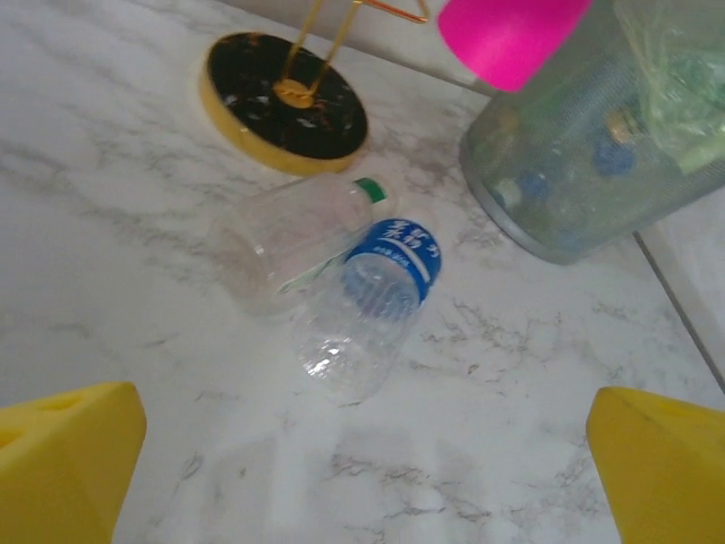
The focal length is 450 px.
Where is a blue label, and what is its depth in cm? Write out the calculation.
Pixel: (401, 240)
Edges: (367, 234), (437, 273)
Span in pixels = sqrt((437 - 367)^2 + (273 - 234)^2) = 80 px
Actual span ≈ 5.6 cm
Distance = focal length * actual span / span in pixels = 450 * 5.6 / 80 = 31.5 cm
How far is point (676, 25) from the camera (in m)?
0.30
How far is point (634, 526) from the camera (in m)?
0.08
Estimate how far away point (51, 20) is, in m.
0.33
